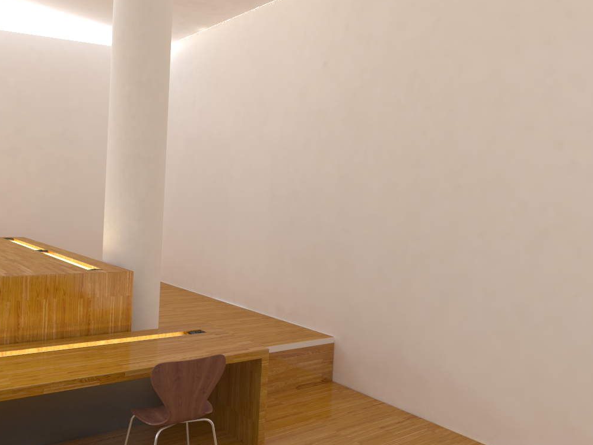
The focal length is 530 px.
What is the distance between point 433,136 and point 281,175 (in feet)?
5.84

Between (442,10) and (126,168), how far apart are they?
250 cm

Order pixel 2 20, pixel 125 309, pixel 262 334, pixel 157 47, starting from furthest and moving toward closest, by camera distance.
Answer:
pixel 2 20 > pixel 262 334 > pixel 157 47 > pixel 125 309

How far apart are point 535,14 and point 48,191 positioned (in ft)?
18.3

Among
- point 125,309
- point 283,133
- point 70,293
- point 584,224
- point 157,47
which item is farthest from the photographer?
point 283,133

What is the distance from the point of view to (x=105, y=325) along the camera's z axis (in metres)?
3.26

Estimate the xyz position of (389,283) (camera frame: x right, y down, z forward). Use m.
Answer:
(0.71, 0.47, 4.01)

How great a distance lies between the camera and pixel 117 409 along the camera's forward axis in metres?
3.28

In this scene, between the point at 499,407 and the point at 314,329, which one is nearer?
the point at 499,407

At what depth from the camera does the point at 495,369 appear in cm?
331

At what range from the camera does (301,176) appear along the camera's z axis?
16.0ft

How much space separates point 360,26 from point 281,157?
1.43m

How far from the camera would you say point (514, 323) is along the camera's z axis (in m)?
3.22

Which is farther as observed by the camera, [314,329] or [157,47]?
[314,329]

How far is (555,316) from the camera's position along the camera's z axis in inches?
119

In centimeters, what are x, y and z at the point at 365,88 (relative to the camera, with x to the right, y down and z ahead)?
(56, -109, 426)

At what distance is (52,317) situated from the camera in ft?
10.1

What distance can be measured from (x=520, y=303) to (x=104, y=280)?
100 inches

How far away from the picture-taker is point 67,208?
656 centimetres

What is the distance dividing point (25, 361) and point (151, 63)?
2.21 metres

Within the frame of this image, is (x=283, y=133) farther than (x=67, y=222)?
No

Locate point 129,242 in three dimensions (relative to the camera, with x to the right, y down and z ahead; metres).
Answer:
(-1.20, 0.14, 3.79)

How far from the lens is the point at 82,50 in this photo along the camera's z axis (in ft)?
21.6
